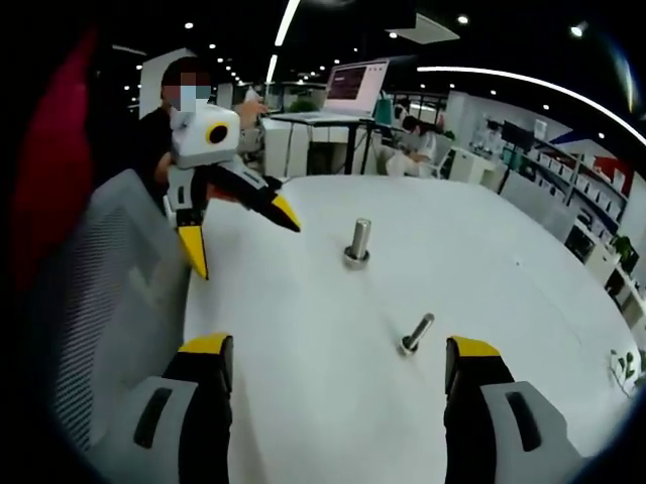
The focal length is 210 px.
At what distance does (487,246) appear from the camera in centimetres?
38.7

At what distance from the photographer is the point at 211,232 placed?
32.8 centimetres

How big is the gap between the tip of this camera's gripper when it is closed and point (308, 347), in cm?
7.9

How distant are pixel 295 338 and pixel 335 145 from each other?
6.954ft

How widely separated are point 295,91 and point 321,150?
11.399 ft

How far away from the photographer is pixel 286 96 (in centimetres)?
407.9

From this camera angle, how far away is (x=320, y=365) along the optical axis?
0.580 feet

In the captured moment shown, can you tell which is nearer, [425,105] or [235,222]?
[235,222]

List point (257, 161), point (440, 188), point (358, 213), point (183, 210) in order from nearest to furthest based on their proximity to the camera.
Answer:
point (183, 210) < point (358, 213) < point (440, 188) < point (257, 161)

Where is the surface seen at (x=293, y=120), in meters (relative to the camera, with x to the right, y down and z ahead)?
(-0.120, -0.402, 0.591)

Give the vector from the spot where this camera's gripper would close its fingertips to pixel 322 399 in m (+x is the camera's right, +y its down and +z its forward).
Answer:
(-0.011, 0.069, 0.024)

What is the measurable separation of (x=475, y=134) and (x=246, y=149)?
14.257 feet

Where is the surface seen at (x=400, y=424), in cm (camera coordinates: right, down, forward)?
(6.0, 15.3, 13.0)

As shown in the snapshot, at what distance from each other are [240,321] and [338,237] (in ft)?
0.67

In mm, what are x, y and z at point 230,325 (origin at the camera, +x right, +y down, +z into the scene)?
(-106, 83, 198)

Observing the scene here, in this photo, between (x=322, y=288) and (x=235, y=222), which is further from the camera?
(x=235, y=222)

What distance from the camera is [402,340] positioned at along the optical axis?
0.629 ft

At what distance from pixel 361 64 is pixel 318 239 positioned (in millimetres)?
777

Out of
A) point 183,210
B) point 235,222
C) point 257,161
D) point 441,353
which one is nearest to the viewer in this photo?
point 183,210

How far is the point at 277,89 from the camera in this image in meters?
3.94

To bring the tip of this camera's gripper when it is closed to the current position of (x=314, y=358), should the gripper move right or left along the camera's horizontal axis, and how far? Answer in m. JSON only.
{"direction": "left", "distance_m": 0.019}

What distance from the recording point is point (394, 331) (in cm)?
21.4

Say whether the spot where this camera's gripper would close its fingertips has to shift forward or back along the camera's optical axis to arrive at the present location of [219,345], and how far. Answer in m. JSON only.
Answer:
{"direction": "back", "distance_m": 0.039}

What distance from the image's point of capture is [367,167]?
2169mm

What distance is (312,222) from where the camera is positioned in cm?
38.1

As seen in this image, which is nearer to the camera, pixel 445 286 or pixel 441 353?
pixel 441 353

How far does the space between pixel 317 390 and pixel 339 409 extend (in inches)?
1.04
